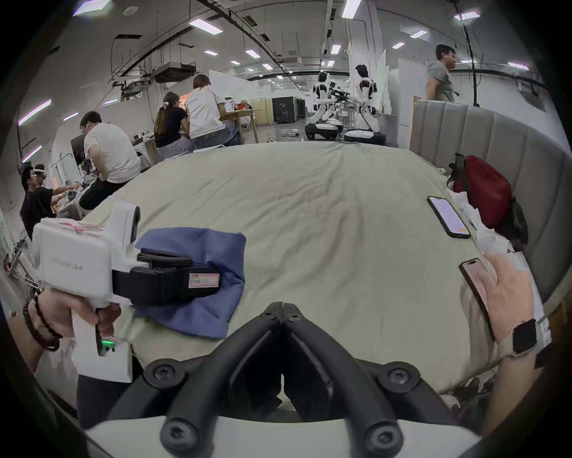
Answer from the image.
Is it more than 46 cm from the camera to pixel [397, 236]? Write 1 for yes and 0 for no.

0

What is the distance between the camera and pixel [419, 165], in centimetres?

approx. 58.6 cm

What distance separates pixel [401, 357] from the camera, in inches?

approx. 4.9 in

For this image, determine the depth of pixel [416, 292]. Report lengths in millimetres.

approx. 185 mm

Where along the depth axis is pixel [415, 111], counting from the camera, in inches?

approx. 25.8 in

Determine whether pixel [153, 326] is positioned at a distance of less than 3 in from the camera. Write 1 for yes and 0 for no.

0

